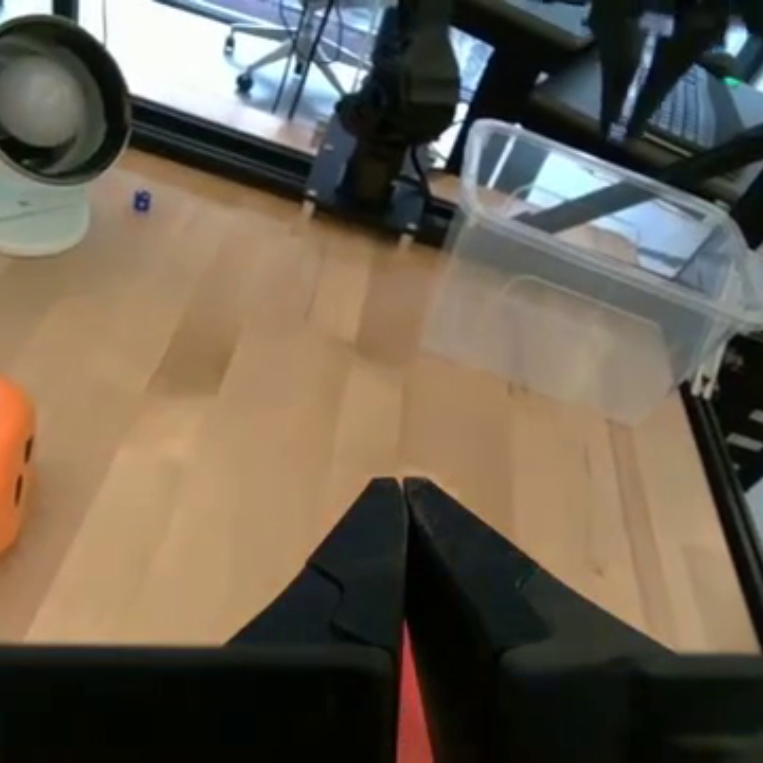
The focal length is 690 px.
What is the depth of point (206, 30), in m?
3.291
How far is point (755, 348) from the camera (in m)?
0.790
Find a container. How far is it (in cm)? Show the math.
Location: (598, 295)
Edge pixels: (452, 231), (730, 336)
Apparent size = sqrt((730 - 452)^2 + (336 - 231)^2) = 297 px
Actual size: about 22.8 cm
Distance = focal length * actual size / apparent size = 690 * 22.8 / 297 = 53.0 cm
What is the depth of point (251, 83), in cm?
302.5
